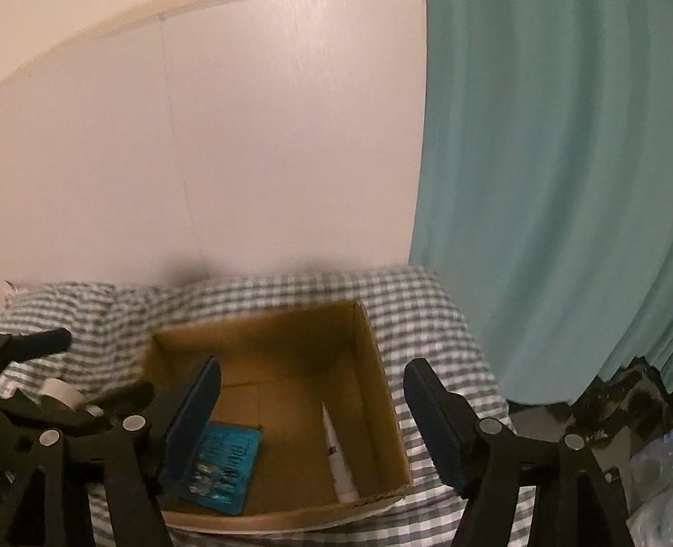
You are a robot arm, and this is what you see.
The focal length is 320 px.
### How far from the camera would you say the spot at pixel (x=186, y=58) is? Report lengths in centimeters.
It's roughly 28.2 centimeters from the lens.

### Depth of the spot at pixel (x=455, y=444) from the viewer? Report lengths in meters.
0.071 meters or so.

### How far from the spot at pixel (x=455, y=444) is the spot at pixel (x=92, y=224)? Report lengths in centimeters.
Close to 53.8 centimeters.

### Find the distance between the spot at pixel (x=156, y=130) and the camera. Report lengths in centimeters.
It's about 33.0 centimeters away.

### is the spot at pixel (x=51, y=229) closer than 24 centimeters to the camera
Nope

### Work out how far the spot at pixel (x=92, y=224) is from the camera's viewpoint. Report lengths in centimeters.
Somewhere near 39.0 centimeters.

